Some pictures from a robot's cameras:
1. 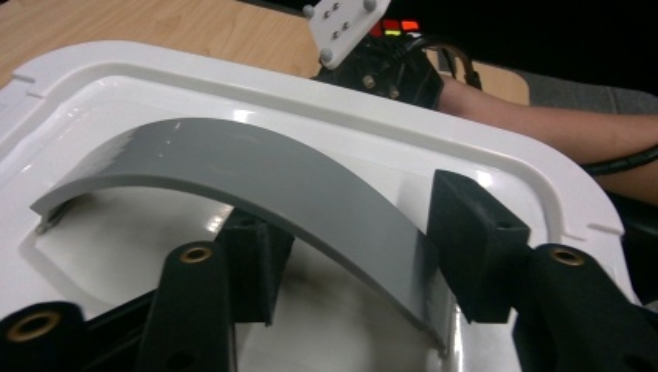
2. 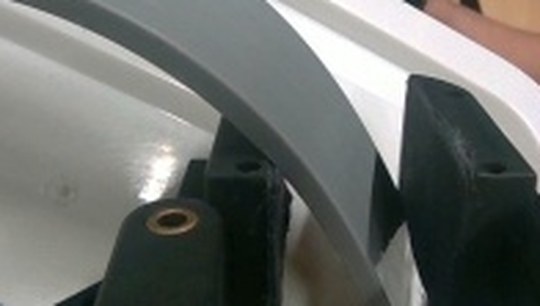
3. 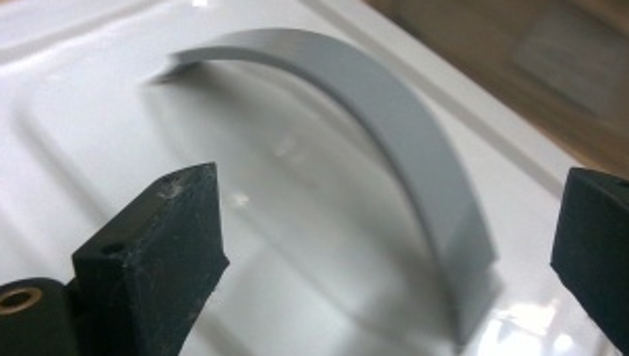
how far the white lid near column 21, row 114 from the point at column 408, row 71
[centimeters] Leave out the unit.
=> 14.3
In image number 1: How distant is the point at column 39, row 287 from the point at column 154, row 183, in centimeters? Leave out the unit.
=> 5.2
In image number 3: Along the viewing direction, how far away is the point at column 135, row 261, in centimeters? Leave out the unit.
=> 6.6
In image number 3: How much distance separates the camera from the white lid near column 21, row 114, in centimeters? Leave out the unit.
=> 14.7
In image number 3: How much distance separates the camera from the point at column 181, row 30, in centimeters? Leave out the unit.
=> 18.1
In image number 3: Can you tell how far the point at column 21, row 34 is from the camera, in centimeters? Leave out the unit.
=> 16.5
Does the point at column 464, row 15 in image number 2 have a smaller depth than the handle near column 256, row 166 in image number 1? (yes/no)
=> No.
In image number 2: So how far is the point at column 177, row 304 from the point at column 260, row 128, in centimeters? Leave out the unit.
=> 2.7
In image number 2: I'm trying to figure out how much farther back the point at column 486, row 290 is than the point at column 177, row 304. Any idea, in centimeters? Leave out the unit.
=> 2.2
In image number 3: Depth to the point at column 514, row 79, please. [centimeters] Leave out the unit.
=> 20.2
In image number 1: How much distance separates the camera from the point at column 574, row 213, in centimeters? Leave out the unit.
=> 12.3
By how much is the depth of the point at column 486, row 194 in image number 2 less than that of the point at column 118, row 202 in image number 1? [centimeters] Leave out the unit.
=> 4.4
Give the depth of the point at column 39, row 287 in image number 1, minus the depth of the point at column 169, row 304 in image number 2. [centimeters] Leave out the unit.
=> 3.0
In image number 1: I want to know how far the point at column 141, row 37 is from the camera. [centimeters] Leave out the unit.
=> 37.3
